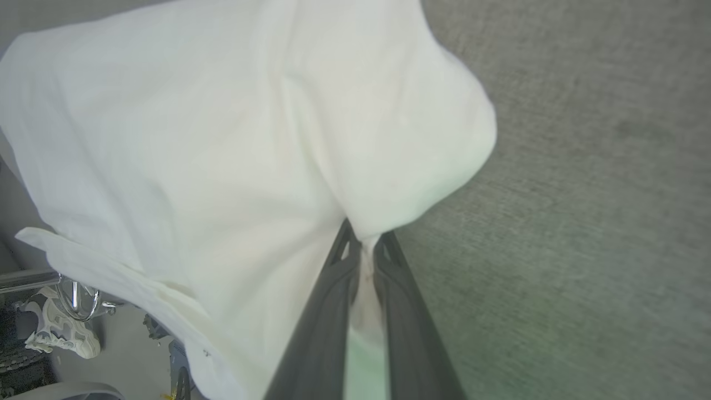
farther from lens, pixel (616,209) or pixel (264,77)	Pixel (264,77)
pixel (606,315)–pixel (264,77) distance	14.8 centimetres
depth at pixel (442,209)	9.5 centimetres
closest between pixel (211,159) and pixel (469,254)	Pixel (469,254)
pixel (589,123) camera distance	7.8 centimetres
true distance pixel (616,209) to pixel (469,254)	4.3 centimetres
